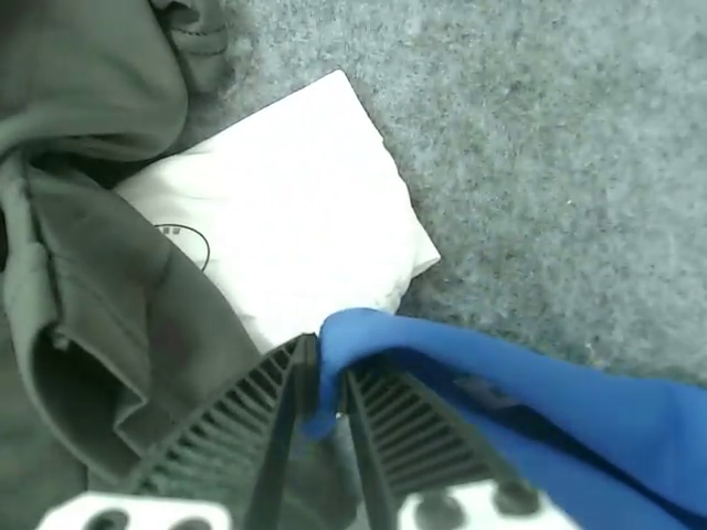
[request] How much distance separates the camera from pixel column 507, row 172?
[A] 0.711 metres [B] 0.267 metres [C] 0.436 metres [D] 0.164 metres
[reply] [D] 0.164 metres
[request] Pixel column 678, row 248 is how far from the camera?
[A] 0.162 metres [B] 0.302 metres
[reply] [A] 0.162 metres
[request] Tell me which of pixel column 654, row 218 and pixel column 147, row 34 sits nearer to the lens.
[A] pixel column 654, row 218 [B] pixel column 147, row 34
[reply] [B] pixel column 147, row 34
